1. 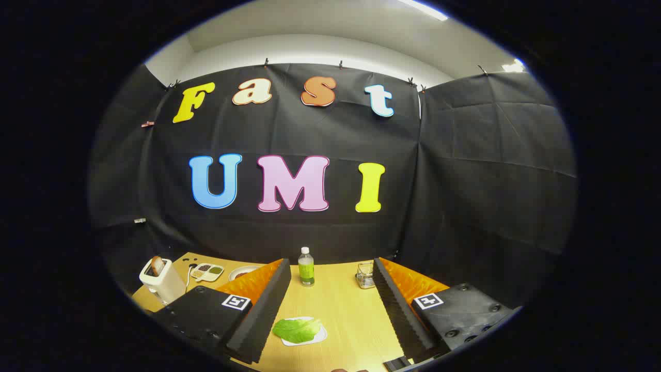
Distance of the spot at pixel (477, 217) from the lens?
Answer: 596 millimetres
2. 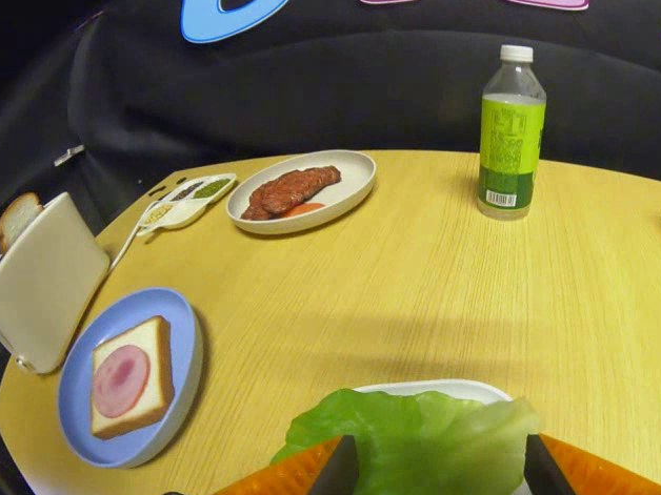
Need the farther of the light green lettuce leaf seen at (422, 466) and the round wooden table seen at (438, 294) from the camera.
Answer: The round wooden table
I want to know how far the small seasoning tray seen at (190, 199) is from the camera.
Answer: 566 millimetres
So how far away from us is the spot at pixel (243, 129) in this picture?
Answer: 698 millimetres
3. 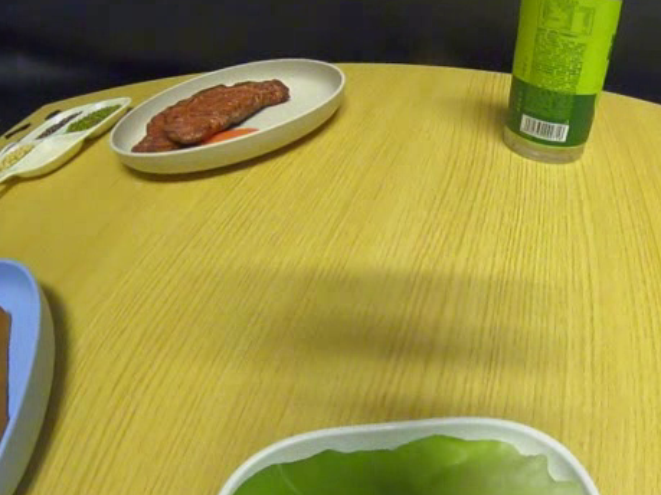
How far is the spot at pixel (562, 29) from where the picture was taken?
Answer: 226 millimetres
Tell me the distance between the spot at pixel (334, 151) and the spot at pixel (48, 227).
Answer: 243 millimetres
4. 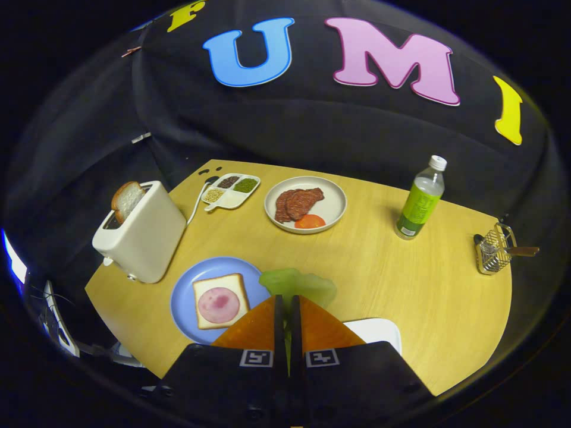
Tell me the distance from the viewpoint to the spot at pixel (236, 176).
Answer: 624 millimetres
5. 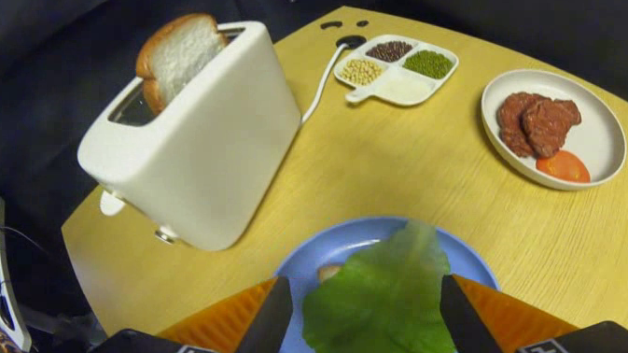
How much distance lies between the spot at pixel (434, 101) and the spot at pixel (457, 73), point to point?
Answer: 86 millimetres
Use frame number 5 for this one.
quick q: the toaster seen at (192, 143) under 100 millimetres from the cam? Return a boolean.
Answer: False
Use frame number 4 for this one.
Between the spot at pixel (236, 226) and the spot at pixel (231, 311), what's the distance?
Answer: 247 millimetres
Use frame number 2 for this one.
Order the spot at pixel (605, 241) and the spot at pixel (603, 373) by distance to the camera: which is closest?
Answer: The spot at pixel (603, 373)
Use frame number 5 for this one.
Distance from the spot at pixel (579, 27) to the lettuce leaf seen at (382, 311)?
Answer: 548 millimetres
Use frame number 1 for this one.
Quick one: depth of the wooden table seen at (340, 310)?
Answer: 449 millimetres
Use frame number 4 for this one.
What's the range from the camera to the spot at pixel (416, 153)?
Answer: 460 millimetres
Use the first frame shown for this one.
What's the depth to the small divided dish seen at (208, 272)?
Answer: 542 millimetres
